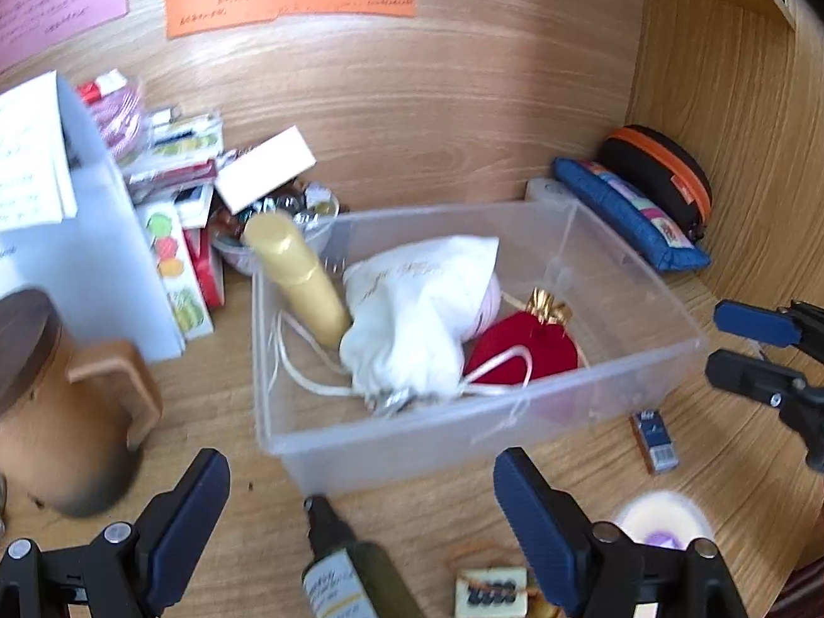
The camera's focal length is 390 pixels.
<question>Next, the distance between the white file holder at pixel (98, 271) and the white drawstring pouch at pixel (413, 308).
A: 42.6 cm B: 20.0 cm</question>
<answer>B: 20.0 cm</answer>
<question>Next, the distance between the gold bottle at pixel (299, 283) and the green spray bottle at pixel (362, 591).
A: 50.0 cm B: 27.4 cm C: 15.0 cm</question>
<answer>C: 15.0 cm</answer>
<question>Next, the distance between the red velvet pouch at pixel (532, 346) and the small beaded card at pixel (490, 591).
A: 26.6 cm B: 46.0 cm C: 8.9 cm D: 15.4 cm</question>
<answer>D: 15.4 cm</answer>
<question>Which is at a greater distance from the camera, the green spray bottle at pixel (362, 591) or the gold bottle at pixel (299, 283)?
A: the green spray bottle B: the gold bottle</question>
<answer>B: the gold bottle</answer>
<question>I need the width of the gold bottle at pixel (299, 283).
A: 5.5 cm B: 2.7 cm</question>
<answer>B: 2.7 cm</answer>
<question>Would you mind estimating how wide the white drawstring pouch at pixel (413, 308) is?
A: 7.5 cm B: 1.7 cm C: 16.1 cm D: 3.5 cm</question>
<answer>A: 7.5 cm</answer>
<question>How far off is the red velvet pouch at pixel (532, 346) from whoever took this picture?
A: 11.4 cm B: 48.7 cm C: 23.5 cm</question>
<answer>C: 23.5 cm</answer>
